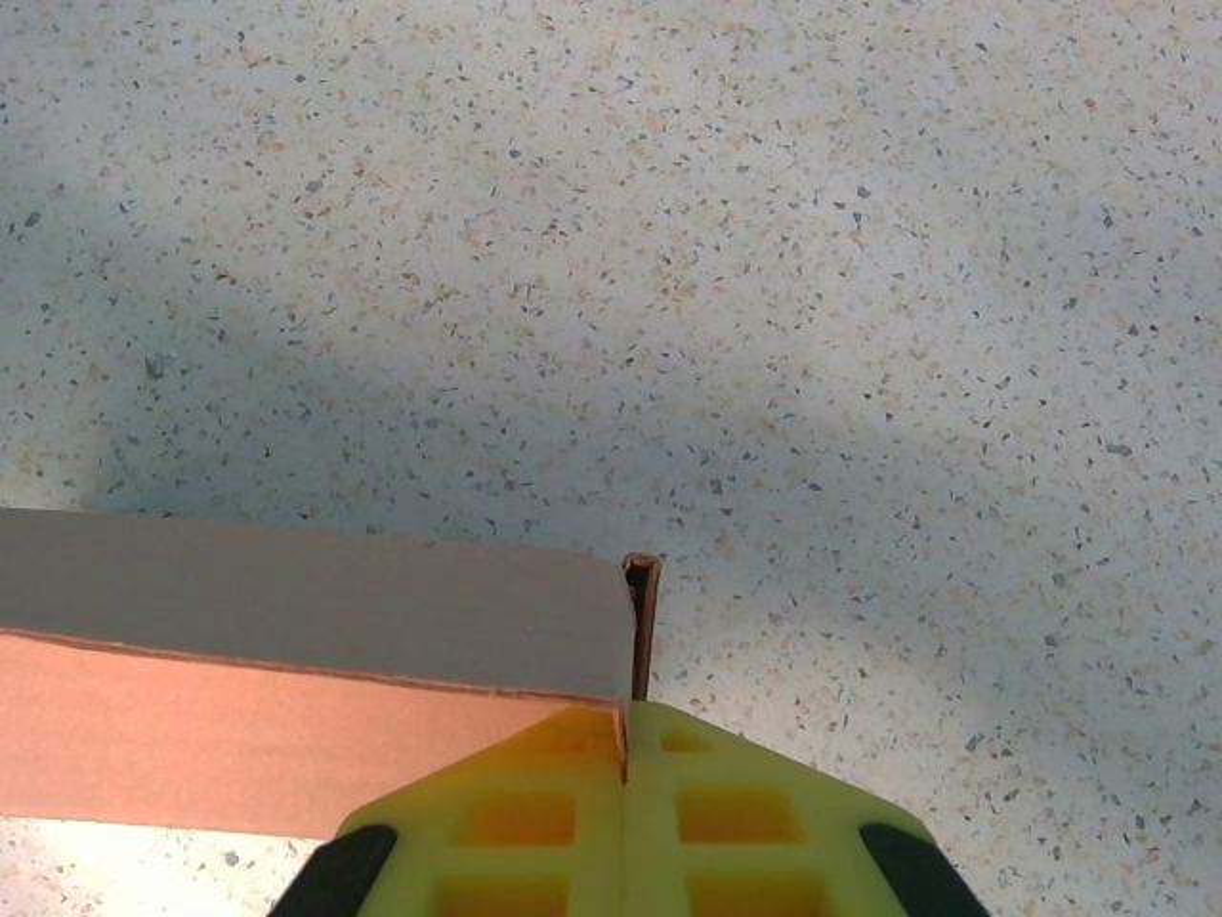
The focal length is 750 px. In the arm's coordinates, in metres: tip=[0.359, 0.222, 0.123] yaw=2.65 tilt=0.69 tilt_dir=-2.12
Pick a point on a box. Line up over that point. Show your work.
Box: pixel (149, 644)
Spot straight below the gripper: (606, 690)
Error right in the image ~ -0.052 m
Error up in the image ~ 0.013 m
Image right, in the arm's axes = (cos(yaw), sin(yaw)) = (cos(2.65), sin(2.65)) = (-0.882, 0.472)
Image up, in the arm's axes = (-sin(yaw), cos(yaw)) = (-0.472, -0.882)
Move = error right * image right + error up * image up = -0.052 * (-0.882, 0.472) + 0.013 * (-0.472, -0.882) = (0.040, -0.036) m
New position = tip + move = (0.359, 0.222) + (0.040, -0.036) = (0.399, 0.186) m
Length of the move = sqrt(0.040**2 + (-0.036)**2) = 0.054 m
Lined up to begin with (within 0.02 m)? 0.054 >= 0.02, so no
